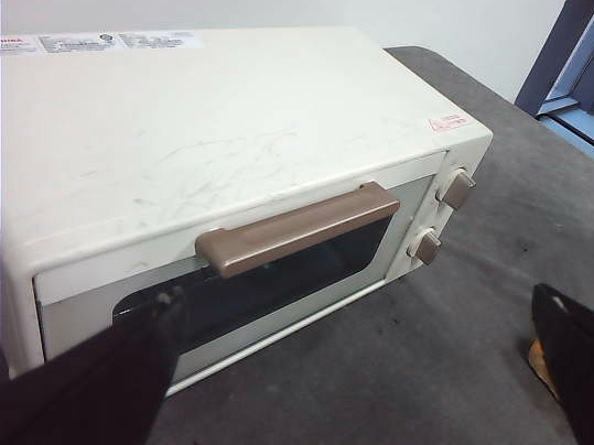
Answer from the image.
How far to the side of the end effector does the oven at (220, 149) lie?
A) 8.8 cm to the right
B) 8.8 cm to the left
B) 8.8 cm to the left
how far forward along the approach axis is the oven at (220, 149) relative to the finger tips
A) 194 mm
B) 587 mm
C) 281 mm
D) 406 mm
A) 194 mm
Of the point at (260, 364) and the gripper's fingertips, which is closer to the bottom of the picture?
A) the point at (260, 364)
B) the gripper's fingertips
A) the point at (260, 364)
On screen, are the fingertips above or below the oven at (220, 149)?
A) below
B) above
A) below
